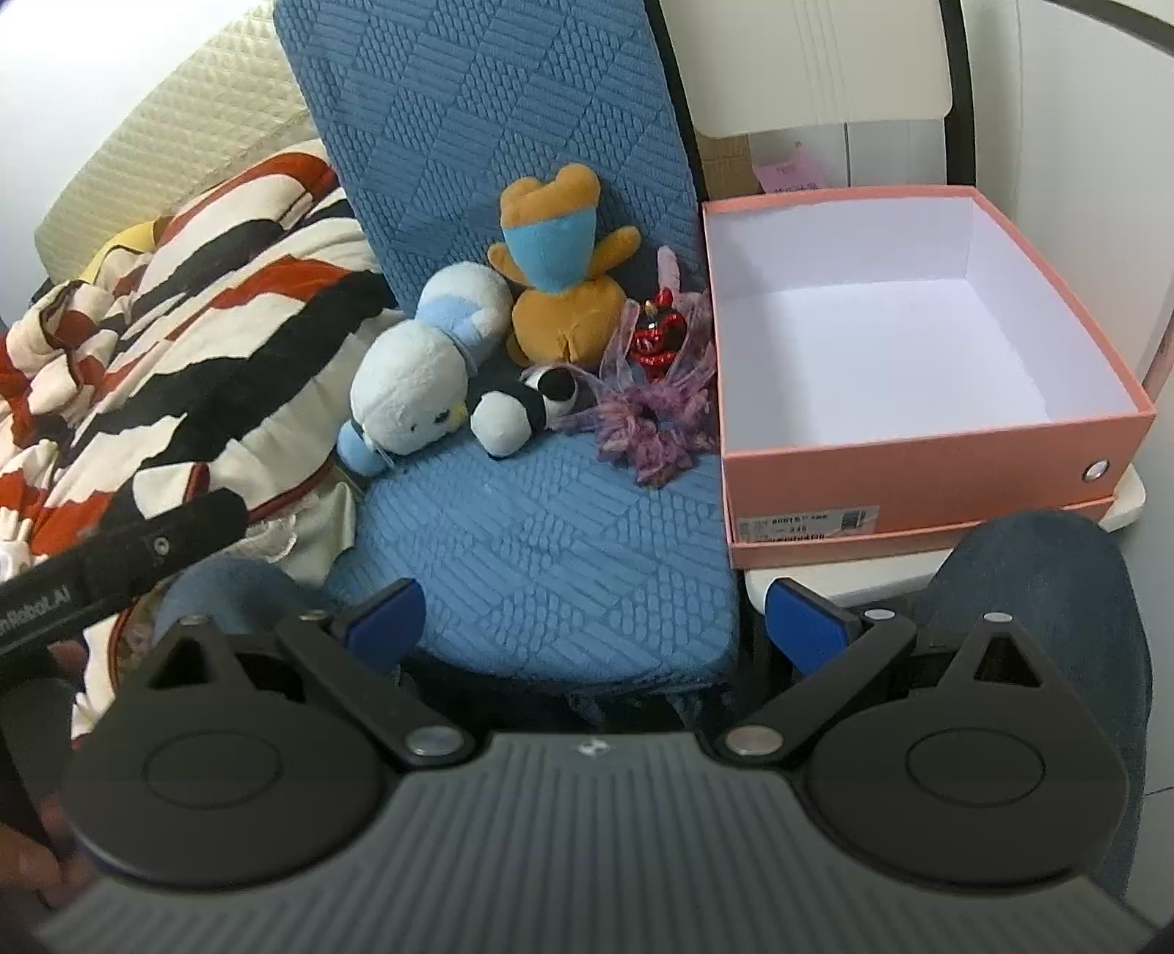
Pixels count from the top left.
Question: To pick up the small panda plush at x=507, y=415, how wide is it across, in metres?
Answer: ~0.051 metres

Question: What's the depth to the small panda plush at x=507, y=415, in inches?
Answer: ~18.6 inches

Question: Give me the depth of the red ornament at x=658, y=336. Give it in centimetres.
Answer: ~44.6 centimetres

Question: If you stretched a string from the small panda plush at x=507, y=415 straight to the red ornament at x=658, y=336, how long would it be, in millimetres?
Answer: ~150 millimetres

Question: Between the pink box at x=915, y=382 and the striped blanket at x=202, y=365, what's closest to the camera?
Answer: the pink box

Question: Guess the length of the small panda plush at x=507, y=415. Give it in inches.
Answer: ~4.1 inches

